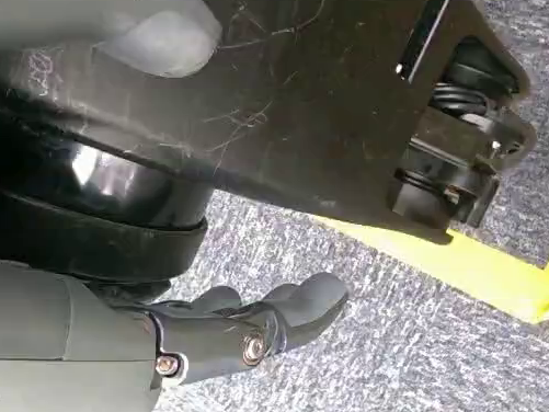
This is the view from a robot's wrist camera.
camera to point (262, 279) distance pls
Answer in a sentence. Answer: In this image, the depth of point (262, 279) is roughly 21.8 inches.
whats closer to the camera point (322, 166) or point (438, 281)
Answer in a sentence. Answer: When point (322, 166) and point (438, 281) are compared by distance to the camera, the closer is point (322, 166).
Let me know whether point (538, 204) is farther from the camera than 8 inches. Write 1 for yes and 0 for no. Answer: 1
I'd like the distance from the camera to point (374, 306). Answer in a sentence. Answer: Point (374, 306) sits 20.2 inches from the camera.
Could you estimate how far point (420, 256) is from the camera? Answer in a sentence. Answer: Along the camera's viewing axis, point (420, 256) is 19.6 inches out.
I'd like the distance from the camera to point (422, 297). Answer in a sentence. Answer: Point (422, 297) has a depth from the camera of 19.5 inches.
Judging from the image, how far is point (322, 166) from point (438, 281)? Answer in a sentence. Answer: The 3D distance between point (322, 166) and point (438, 281) comes to 16.0 inches.
